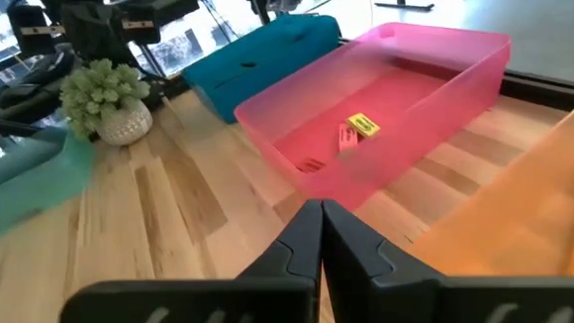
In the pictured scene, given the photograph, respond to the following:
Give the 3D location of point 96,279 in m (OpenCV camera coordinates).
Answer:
(-0.202, 0.125, 0.342)

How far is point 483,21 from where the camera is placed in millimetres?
2421

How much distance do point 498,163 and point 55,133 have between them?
2.313ft

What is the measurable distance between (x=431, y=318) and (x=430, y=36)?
0.422 m

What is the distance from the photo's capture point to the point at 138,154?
54.4cm

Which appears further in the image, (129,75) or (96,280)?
(129,75)

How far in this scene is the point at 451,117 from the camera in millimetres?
309

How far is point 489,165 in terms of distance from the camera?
0.283 metres

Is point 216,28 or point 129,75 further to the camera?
point 216,28

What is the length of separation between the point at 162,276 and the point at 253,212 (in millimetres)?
107

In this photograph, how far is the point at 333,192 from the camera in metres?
0.272

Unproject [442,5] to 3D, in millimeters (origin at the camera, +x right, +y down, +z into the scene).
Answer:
(1446, -1446, 2910)

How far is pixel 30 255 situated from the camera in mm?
421

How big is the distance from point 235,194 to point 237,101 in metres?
0.180

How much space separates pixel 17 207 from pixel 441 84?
0.628m

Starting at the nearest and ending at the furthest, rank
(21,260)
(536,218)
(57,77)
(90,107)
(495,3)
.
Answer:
(536,218), (21,260), (90,107), (57,77), (495,3)

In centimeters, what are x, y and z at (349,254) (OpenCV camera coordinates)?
(1.4, 2.0, 7.1)

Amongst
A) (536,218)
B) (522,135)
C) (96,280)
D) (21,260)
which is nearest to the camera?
(536,218)

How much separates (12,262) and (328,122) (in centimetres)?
45.2

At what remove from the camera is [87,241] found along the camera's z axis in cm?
40.0

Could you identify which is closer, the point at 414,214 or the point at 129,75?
the point at 414,214

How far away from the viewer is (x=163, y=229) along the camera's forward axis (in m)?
0.369

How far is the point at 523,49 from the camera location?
1971mm
